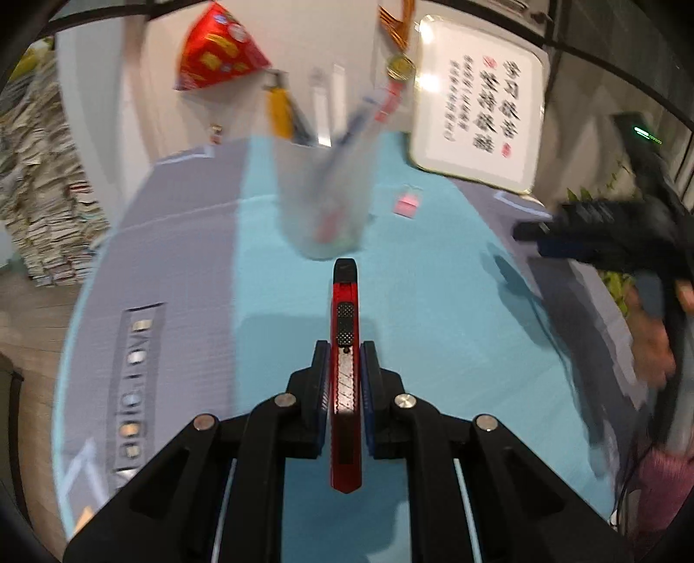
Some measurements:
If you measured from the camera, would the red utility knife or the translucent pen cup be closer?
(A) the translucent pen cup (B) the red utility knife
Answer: (B) the red utility knife
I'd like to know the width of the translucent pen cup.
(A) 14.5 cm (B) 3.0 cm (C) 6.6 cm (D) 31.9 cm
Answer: (C) 6.6 cm
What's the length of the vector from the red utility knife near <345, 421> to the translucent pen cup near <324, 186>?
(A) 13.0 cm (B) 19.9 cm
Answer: (A) 13.0 cm
